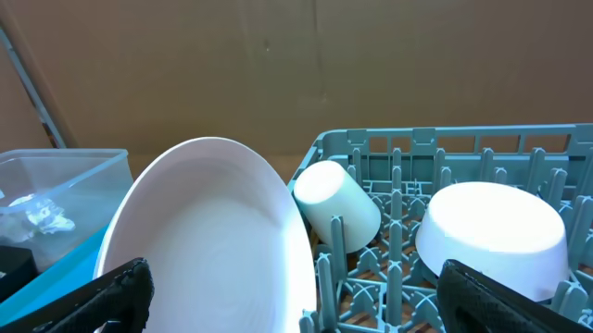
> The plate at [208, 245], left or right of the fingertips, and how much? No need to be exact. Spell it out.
left by fifty-eight millimetres
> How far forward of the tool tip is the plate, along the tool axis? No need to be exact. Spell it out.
ninety-one millimetres
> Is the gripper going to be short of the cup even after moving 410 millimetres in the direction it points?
no
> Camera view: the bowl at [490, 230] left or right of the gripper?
right
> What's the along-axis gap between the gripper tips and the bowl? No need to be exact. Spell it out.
one hundred twenty-three millimetres
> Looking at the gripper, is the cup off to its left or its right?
right
